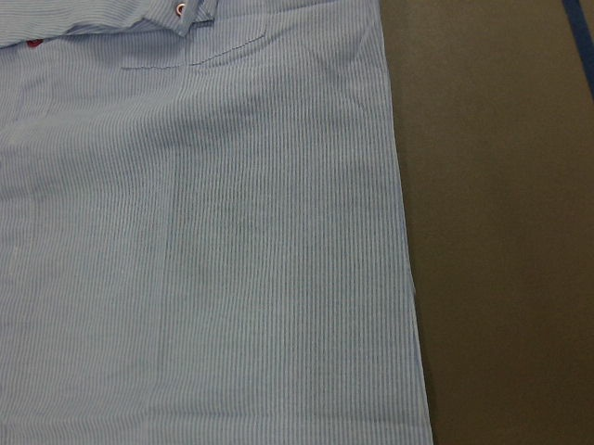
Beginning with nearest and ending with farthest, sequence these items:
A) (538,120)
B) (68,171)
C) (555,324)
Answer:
1. (555,324)
2. (538,120)
3. (68,171)

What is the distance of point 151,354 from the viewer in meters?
0.266

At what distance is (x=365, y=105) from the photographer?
0.921 feet

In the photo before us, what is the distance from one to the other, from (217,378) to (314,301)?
7.3 centimetres

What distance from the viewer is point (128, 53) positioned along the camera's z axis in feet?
1.066

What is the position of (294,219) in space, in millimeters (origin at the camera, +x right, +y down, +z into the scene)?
(-2, -1, 271)

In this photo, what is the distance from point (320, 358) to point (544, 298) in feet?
0.422

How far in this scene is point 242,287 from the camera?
0.267 meters

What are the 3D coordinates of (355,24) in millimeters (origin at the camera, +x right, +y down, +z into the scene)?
(40, -136, 296)

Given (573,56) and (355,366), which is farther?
(573,56)

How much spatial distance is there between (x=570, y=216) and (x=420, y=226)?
8.3 centimetres

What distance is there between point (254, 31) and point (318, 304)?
0.199 metres

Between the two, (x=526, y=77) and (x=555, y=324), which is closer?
(x=555, y=324)

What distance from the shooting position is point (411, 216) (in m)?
0.259

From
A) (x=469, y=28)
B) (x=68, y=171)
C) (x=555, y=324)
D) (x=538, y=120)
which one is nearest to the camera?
(x=555, y=324)

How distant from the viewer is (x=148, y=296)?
0.276m

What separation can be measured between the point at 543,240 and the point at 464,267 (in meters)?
0.046

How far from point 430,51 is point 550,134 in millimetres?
92

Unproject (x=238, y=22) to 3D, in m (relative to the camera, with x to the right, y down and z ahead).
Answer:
(-0.044, -0.146, 0.316)

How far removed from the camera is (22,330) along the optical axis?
28.3cm

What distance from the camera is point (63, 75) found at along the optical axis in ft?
1.071

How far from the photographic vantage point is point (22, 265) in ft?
0.967

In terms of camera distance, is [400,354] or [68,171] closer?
[400,354]
